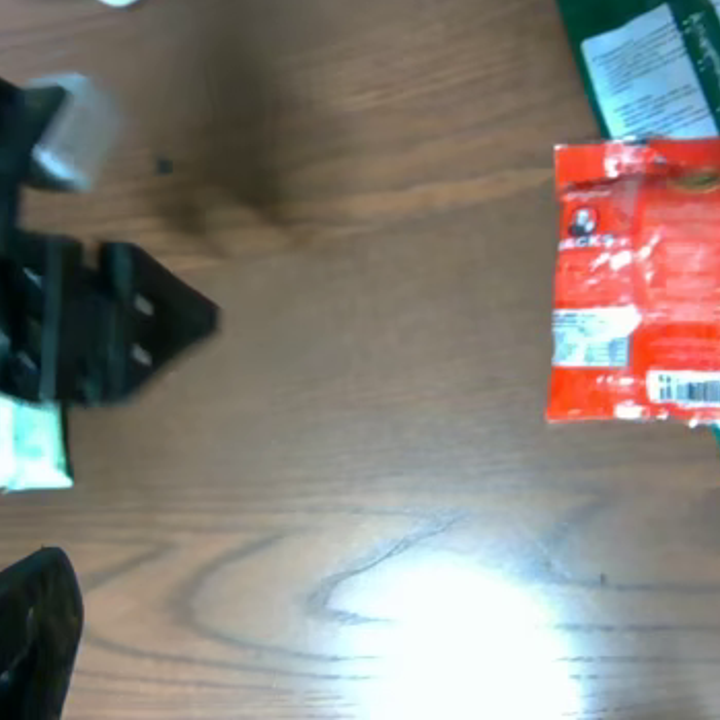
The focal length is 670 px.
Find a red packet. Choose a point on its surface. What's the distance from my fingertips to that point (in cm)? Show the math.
Where the fingertips would meet: pixel (395, 591), depth ≈ 9.5 cm
Red packet: pixel (661, 198), depth ≈ 33.9 cm
Ahead = object depth − fingertip depth = 33.9 − 9.5 = 24.4 cm
Right of the fingertips ≈ 13.5 cm
Down from the fingertips ≈ -11.0 cm
Straight-line distance = √(ahead² + right² + down²) = √(24.4² + 13.5² + (-11.0)²) = 30.0 cm
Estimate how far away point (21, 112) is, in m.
0.25
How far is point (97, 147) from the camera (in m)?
0.26
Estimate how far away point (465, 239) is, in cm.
40.1
